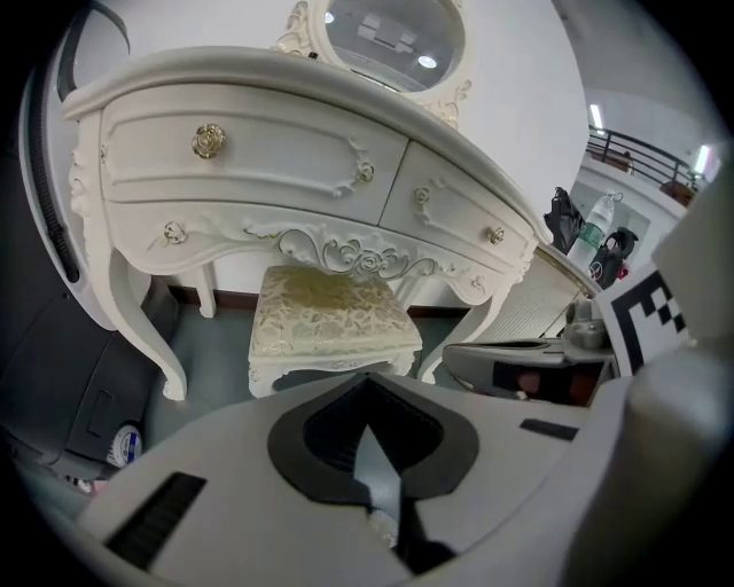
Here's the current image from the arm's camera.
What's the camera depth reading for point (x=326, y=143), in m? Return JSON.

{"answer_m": 0.146}

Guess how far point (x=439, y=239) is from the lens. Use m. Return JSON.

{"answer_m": 0.264}

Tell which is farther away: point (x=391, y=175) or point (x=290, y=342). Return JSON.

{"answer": "point (x=290, y=342)"}

